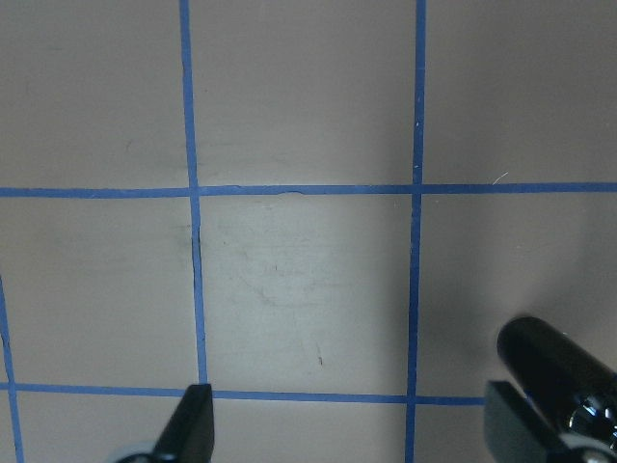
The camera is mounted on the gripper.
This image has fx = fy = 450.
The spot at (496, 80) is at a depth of 45 centimeters.
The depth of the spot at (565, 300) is 48 centimeters.
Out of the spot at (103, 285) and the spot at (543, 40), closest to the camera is the spot at (543, 40).
